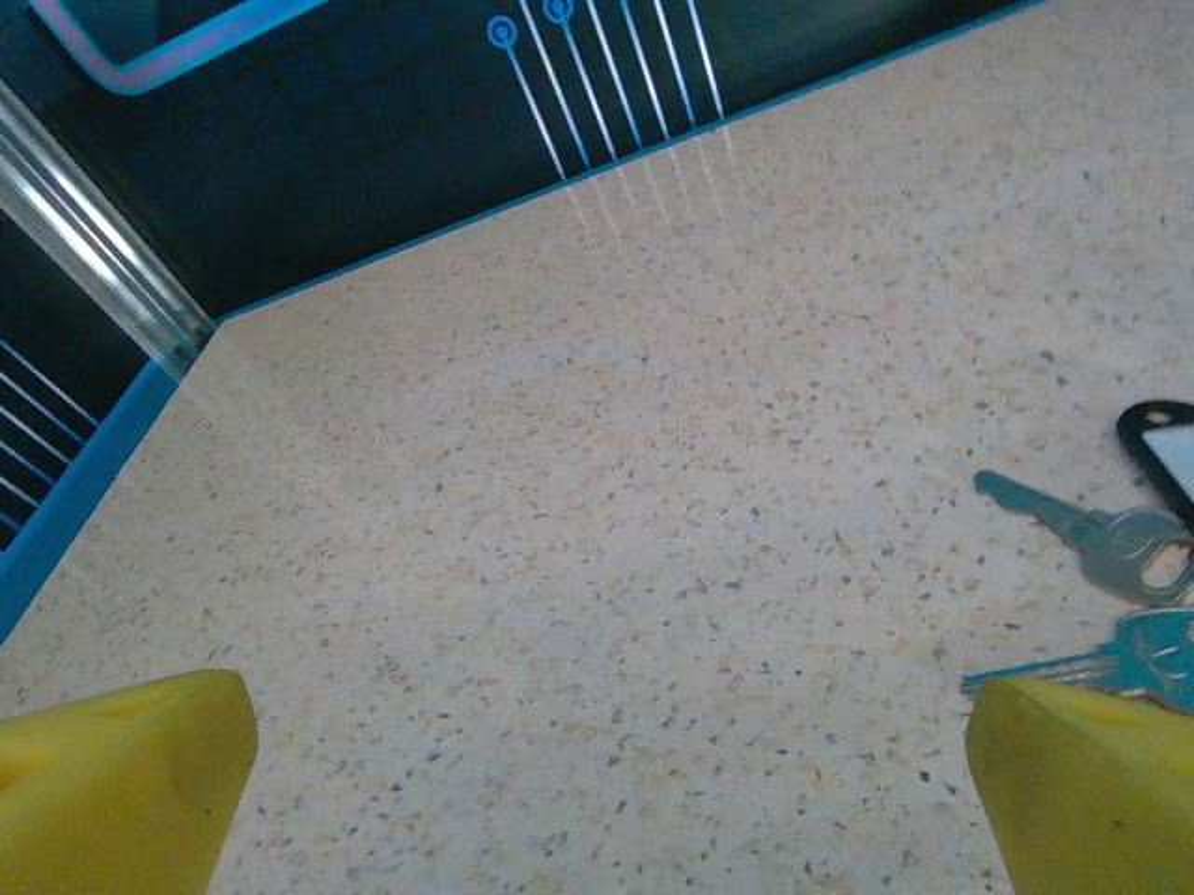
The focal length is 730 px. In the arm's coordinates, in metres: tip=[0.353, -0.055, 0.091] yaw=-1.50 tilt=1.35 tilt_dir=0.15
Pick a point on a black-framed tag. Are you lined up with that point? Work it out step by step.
Black-framed tag: at (1168, 448)
Spot straight below the gripper: below the picture
Error right in the picture ≈ 0.120 m
Error up in the picture ≈ 0.089 m
Picture right, in the arm's axes = (cos(yaw), sin(yaw)) = (cos(-1.50), sin(-1.50)) = (0.071, -0.997)
Picture up, in the arm's axes = (-sin(yaw), cos(yaw)) = (0.997, 0.071)
Move = error right · picture right + error up · picture up = 0.120 · (0.071, -0.997) + 0.089 · (0.997, 0.071) = (0.097, -0.113) m
New position = tip + move = (0.353, -0.055) + (0.097, -0.113) = (0.450, -0.168) m
Distance to move = √(0.097² + (-0.113)²) = 0.149 m
Lined up (within 0.02 m)? 0.149 ≥ 0.02, so no
